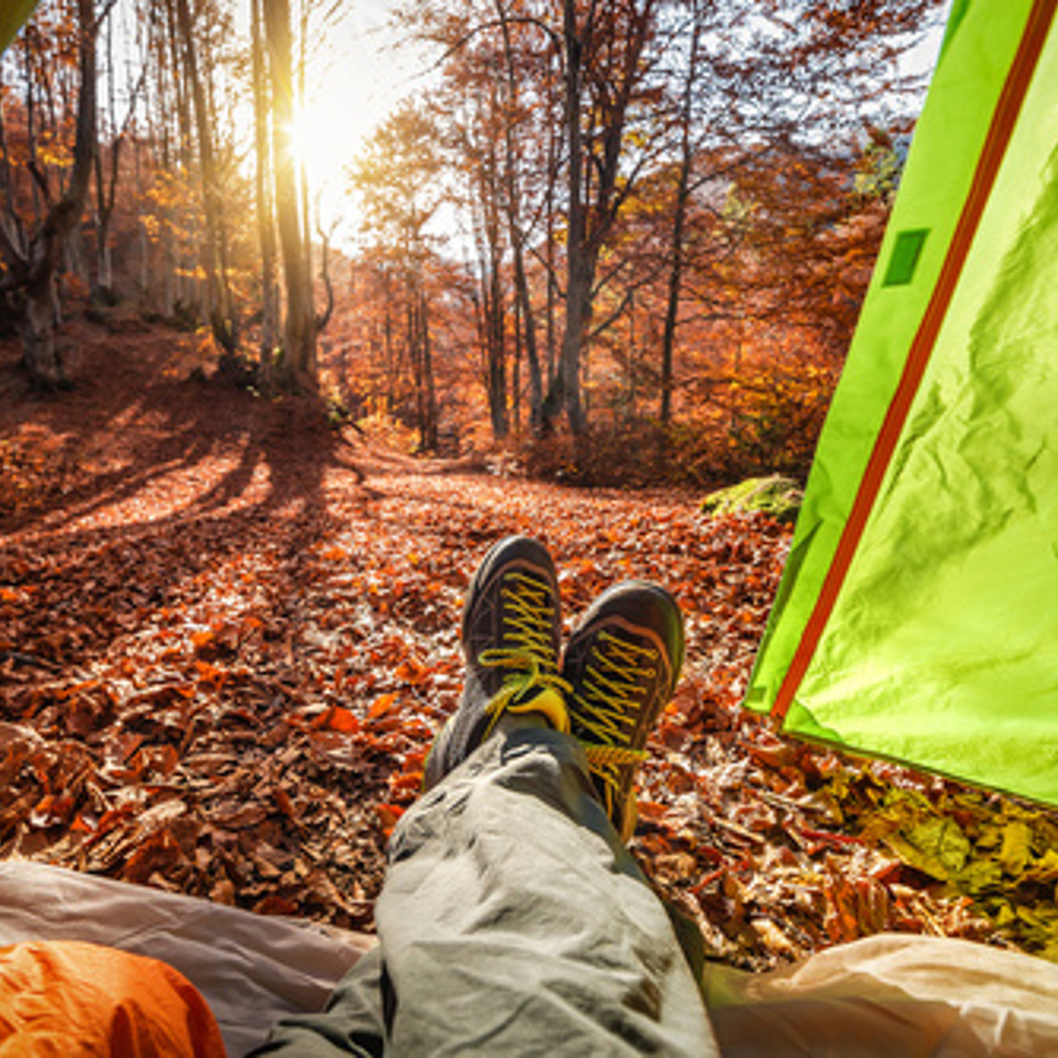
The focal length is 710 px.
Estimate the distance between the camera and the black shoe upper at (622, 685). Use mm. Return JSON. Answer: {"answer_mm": 681}
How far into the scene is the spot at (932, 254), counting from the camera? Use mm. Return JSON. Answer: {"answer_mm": 503}
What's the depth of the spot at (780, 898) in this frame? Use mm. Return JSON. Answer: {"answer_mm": 525}
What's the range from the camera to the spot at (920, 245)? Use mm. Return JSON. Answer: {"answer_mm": 506}
